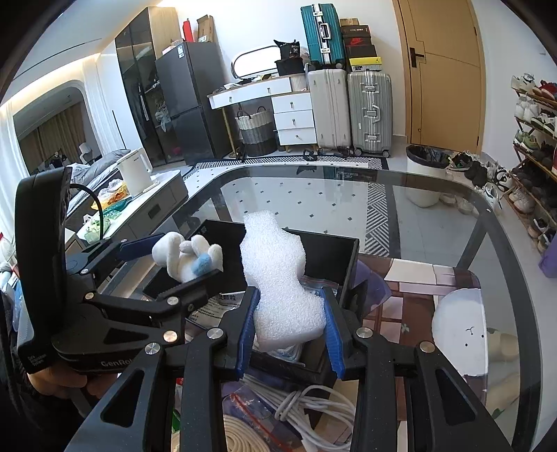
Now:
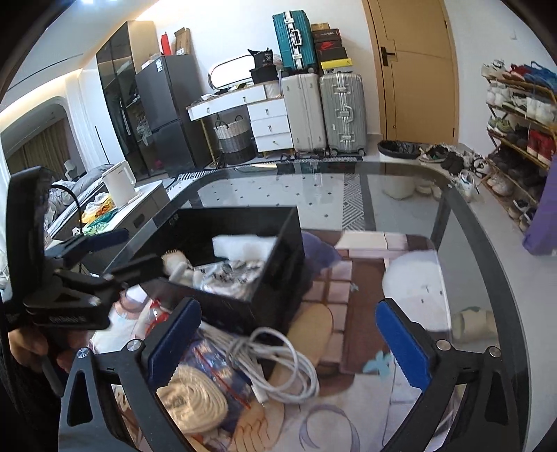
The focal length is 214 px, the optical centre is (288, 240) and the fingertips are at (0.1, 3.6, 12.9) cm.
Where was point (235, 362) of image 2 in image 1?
[285, 417]
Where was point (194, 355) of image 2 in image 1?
[229, 399]
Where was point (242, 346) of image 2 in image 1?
[294, 402]
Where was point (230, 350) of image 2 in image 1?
[283, 407]
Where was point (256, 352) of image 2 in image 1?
[307, 406]
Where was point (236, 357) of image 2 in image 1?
[287, 413]
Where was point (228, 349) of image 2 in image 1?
[280, 406]
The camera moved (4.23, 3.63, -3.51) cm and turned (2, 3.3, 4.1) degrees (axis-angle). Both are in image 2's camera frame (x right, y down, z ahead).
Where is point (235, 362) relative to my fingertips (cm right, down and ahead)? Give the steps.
Same point in image 1: (285, 417)
Lens distortion: too large to triangulate
Estimated depth ~ 15.0 cm
Right of the camera ~ -4.3 cm
Down from the camera ~ 9.9 cm
Offset = (right, down, depth) - fingertips = (-4.3, 9.9, 15.0) - (0.1, 3.6, 12.9) = (-4.4, 6.3, 2.1) cm
Between the fingers? no
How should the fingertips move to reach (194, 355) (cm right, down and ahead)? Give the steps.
Same point in image 1: (229, 399)
Lens distortion: too large to triangulate
Estimated depth ~ 17.2 cm
Right of the camera ~ -9.2 cm
Down from the camera ~ 11.2 cm
Offset = (right, down, depth) - fingertips = (-9.2, 11.2, 17.2) - (0.1, 3.6, 12.9) = (-9.3, 7.6, 4.3) cm
Between the fingers? no
